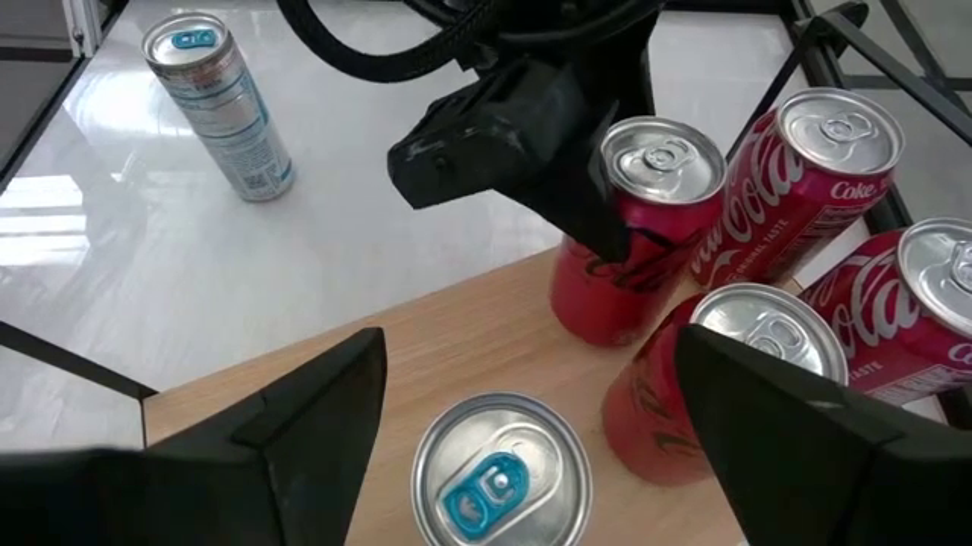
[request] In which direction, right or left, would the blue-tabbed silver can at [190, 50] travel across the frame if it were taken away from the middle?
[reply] left
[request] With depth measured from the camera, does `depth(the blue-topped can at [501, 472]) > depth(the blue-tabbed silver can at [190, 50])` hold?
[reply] no
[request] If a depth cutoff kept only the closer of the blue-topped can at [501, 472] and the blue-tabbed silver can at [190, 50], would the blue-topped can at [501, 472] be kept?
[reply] yes
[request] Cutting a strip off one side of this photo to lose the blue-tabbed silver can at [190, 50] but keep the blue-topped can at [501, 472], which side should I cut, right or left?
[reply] left
